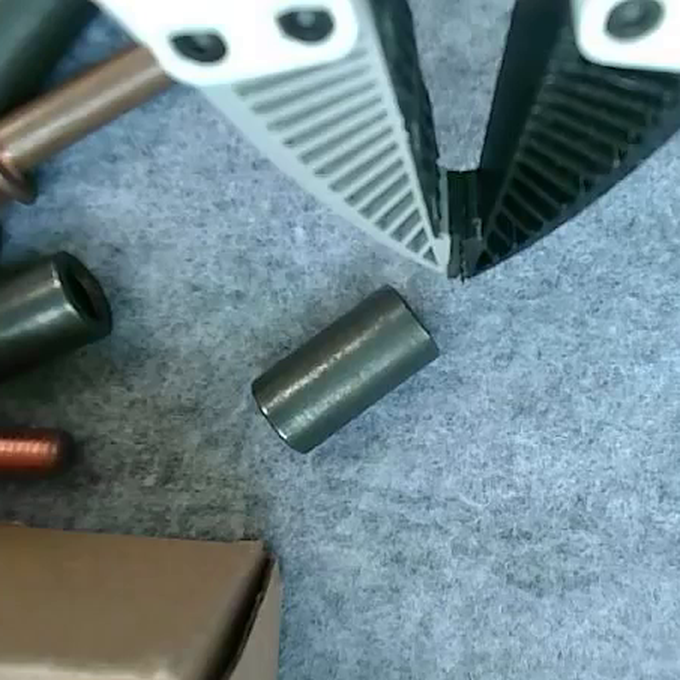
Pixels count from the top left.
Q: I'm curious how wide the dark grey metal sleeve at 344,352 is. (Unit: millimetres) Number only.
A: 17
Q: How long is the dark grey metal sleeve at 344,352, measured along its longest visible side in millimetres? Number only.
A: 33
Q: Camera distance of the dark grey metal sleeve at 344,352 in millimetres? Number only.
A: 124
